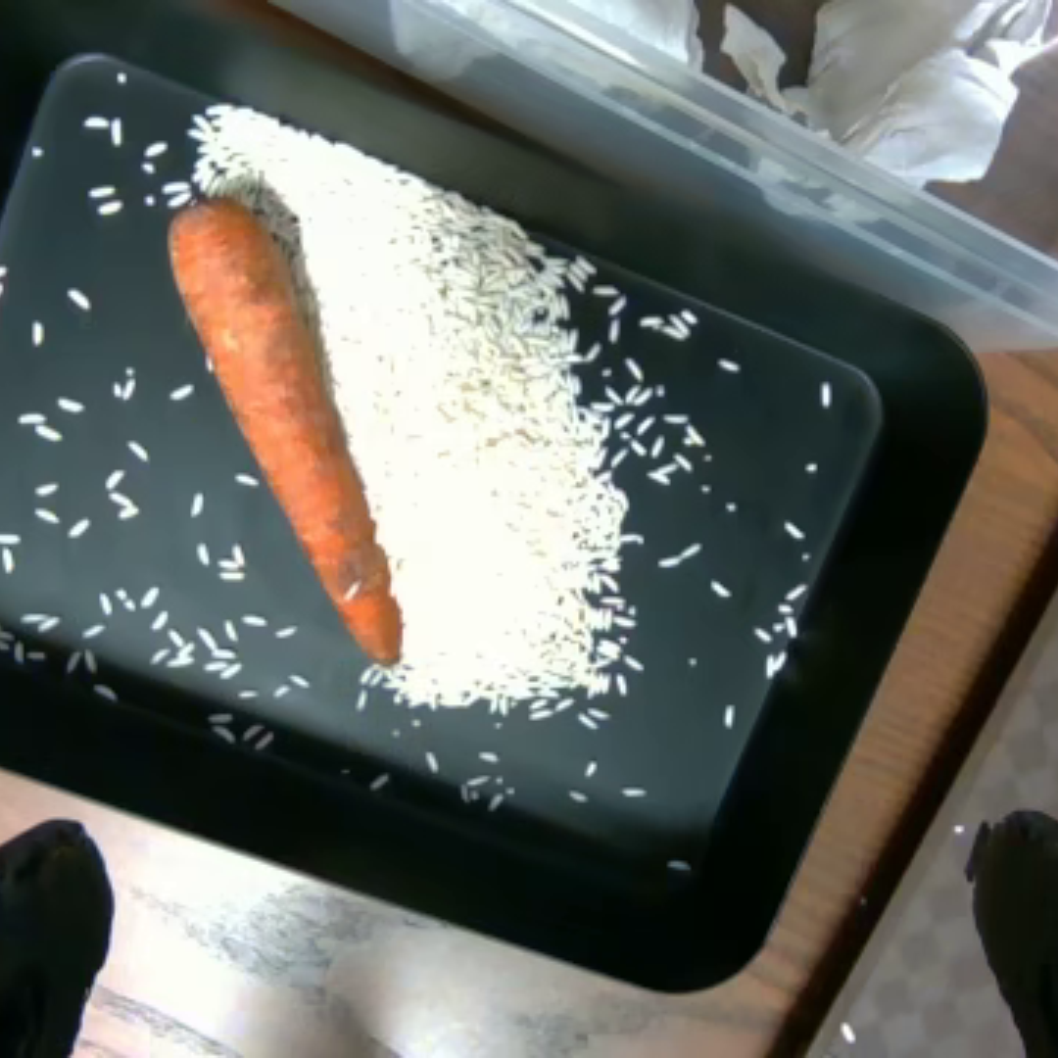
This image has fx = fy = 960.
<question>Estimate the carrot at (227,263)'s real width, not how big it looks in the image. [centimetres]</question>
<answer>It measures about 2.4 centimetres.</answer>
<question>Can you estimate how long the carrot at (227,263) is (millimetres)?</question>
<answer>It measures roughly 128 millimetres.</answer>
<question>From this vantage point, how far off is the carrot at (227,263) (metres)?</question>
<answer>Roughly 0.235 metres from the viewpoint.</answer>
